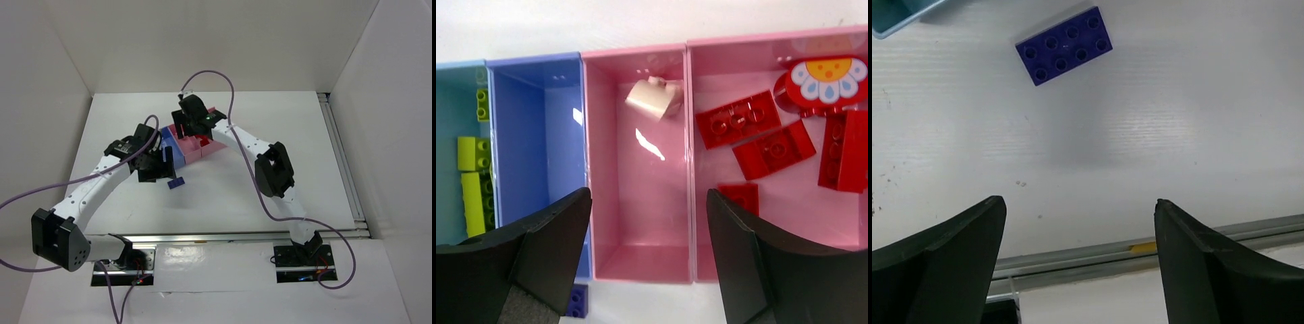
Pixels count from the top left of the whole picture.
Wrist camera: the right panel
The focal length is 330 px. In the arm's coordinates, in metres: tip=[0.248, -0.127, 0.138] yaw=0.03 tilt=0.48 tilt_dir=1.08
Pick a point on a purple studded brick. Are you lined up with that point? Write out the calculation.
Purple studded brick: pixel (1065, 46)
Going straight down, the gripper lands at: (1042, 118)
Gap right in the picture ≈ 0.018 m
Gap up in the picture ≈ 0.054 m
Picture right, in the arm's axes = (cos(yaw), sin(yaw)) = (cos(0.03), sin(0.03)) = (1.000, 0.030)
Picture up, in the arm's axes = (-sin(yaw), cos(yaw)) = (-0.030, 1.000)
Move = gap right * picture right + gap up * picture up = 0.018 * (1.000, 0.030) + 0.054 * (-0.030, 1.000) = (0.016, 0.055) m
Target = tip + move = (0.248, -0.127) + (0.016, 0.055) = (0.264, -0.072) m
Length of the move = sqrt(0.016^2 + 0.055^2) = 0.057 m
Lined up (within 0.02 m)? 0.057 >= 0.02, so no
